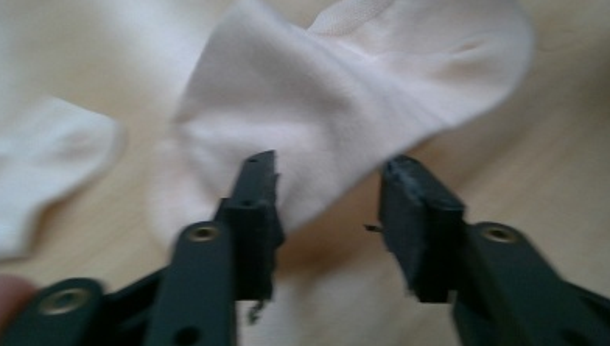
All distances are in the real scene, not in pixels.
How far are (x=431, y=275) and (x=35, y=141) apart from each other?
228 mm

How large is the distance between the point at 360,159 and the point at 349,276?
0.05 metres

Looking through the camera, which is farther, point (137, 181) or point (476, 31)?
point (137, 181)

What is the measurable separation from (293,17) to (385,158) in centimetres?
16.9

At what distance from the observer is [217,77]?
0.485ft

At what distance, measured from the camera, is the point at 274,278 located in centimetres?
13.0

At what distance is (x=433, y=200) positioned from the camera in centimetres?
7.5

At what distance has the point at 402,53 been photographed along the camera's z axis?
0.15 meters

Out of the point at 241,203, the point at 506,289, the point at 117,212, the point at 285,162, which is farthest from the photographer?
the point at 117,212

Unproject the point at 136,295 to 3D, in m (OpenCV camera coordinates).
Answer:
(-0.033, 0.024, 0.065)

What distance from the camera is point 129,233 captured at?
5.92 inches

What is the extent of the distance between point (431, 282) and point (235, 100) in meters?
0.11

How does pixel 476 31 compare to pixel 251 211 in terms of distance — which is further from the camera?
pixel 476 31

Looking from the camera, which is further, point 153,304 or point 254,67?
point 254,67

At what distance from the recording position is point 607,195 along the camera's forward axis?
132 millimetres

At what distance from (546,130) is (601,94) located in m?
0.04

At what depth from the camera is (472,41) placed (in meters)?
0.14

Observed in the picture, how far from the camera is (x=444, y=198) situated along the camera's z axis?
7.6 cm

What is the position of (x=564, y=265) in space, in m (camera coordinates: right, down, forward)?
(0.090, 0.032, 0.119)

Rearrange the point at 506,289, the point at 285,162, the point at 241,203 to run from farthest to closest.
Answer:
1. the point at 285,162
2. the point at 241,203
3. the point at 506,289

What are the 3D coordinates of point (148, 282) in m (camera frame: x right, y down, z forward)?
(-0.032, 0.022, 0.067)

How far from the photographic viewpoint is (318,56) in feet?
0.41

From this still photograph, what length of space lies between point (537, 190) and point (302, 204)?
9.7 cm
